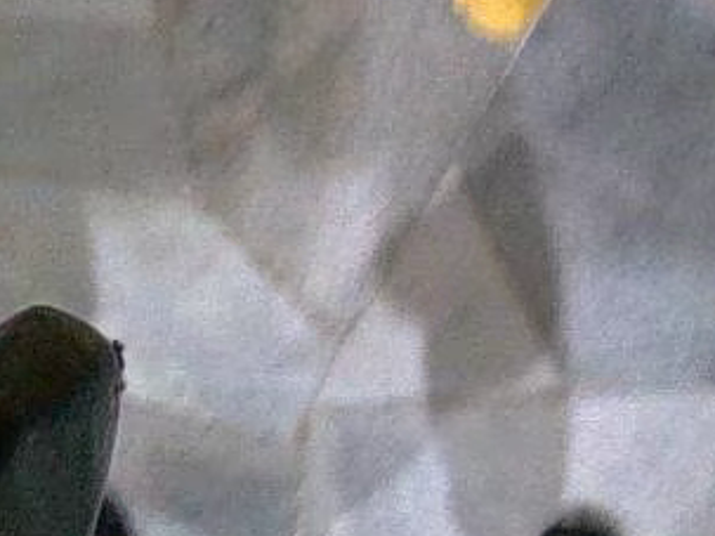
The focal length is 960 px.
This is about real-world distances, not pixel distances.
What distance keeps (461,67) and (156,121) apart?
229 millimetres

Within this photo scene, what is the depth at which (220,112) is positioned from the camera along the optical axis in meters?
0.709

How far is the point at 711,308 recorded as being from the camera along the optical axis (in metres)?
0.616

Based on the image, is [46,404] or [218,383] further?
[218,383]

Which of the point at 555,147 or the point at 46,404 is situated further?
the point at 555,147

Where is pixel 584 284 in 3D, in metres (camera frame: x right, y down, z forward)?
(0.150, 0.012, 0.637)

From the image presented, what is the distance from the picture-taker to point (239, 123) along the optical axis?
705 millimetres

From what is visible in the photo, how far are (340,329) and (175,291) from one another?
0.422ft

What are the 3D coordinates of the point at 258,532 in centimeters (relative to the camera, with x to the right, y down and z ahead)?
(-7.0, 18.8, 66.8)

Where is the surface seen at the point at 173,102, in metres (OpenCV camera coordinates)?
(-0.137, -0.122, 0.720)

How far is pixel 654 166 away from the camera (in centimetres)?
63.3

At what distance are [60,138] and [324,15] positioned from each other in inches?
8.84

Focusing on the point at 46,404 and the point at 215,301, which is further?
the point at 215,301

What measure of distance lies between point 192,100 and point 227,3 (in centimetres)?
7.6

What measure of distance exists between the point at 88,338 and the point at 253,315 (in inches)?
23.32

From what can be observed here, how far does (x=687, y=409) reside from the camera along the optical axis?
613 mm

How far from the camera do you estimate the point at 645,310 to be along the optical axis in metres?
0.626

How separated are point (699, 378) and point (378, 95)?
29.0 cm

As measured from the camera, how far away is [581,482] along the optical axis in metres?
0.624

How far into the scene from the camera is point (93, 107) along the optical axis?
28.99 inches

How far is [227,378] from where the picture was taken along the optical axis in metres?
0.686
